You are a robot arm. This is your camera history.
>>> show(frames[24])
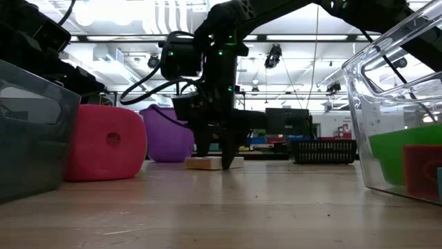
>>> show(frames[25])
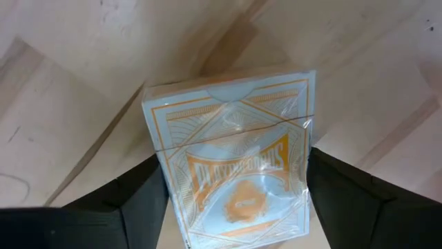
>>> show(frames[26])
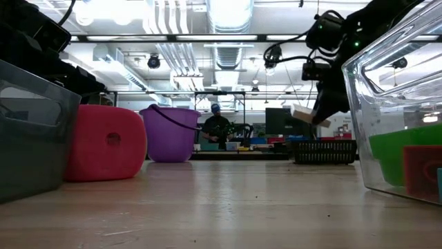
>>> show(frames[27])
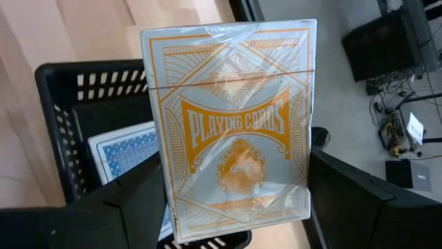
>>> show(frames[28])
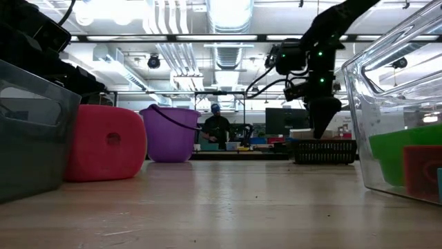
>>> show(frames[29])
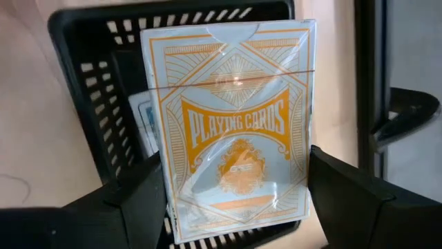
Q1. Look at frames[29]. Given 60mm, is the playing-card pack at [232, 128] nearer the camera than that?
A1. no

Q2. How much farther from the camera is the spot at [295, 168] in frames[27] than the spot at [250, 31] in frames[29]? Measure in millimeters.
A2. 21mm

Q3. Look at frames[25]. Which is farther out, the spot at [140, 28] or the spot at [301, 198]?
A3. the spot at [301, 198]

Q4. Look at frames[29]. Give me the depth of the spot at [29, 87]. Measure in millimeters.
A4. 136mm

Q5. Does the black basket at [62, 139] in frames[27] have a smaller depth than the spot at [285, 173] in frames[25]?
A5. no

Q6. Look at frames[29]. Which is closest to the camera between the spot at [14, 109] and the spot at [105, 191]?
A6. the spot at [105, 191]

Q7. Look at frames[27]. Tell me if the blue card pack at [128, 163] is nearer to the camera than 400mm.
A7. yes

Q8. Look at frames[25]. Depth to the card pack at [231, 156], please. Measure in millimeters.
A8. 78mm

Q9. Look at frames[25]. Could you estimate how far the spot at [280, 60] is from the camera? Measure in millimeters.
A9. 73mm

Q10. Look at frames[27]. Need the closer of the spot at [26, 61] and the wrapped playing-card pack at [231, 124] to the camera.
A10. the wrapped playing-card pack at [231, 124]

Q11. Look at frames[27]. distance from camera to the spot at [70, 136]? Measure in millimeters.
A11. 153mm

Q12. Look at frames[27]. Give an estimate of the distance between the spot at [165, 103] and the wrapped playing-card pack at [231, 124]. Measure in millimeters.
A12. 28mm

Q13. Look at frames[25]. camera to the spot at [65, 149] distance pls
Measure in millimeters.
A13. 78mm

